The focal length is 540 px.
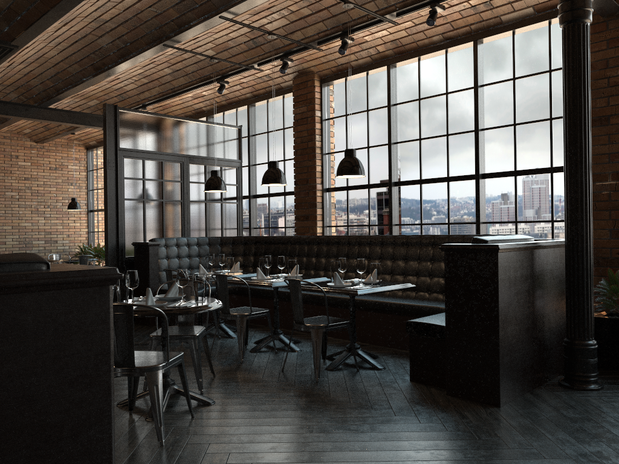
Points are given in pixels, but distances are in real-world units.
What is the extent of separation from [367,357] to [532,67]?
3.56 metres

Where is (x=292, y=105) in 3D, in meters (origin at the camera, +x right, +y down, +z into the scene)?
(-0.27, -1.99, 8.44)

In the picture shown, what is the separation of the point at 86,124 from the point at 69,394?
9128 millimetres

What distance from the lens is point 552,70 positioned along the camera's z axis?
5.61m

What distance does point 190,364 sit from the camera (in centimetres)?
516

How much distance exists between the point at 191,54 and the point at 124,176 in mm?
1956

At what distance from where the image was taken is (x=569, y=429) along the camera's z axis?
11.0 ft

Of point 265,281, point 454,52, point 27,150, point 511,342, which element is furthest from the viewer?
point 27,150

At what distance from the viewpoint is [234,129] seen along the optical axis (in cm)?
904

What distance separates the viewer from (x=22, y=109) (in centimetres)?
906

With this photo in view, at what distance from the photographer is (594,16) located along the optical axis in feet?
16.9

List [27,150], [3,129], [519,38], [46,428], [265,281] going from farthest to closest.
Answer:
1. [27,150]
2. [3,129]
3. [519,38]
4. [265,281]
5. [46,428]

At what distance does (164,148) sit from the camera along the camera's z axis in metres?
8.11

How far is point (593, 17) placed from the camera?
515 centimetres

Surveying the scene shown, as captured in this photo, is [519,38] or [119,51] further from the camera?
[119,51]

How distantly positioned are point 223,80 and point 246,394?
4.91 m

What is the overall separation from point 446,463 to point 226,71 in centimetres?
602

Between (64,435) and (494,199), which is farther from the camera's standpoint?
(494,199)

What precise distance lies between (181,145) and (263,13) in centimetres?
300

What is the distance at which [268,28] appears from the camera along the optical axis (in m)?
6.32

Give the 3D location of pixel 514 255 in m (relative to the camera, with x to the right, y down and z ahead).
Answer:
(1.51, 0.18, 3.97)

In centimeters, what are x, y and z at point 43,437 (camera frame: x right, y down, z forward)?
(-81, 63, 164)

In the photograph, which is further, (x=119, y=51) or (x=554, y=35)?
(x=119, y=51)
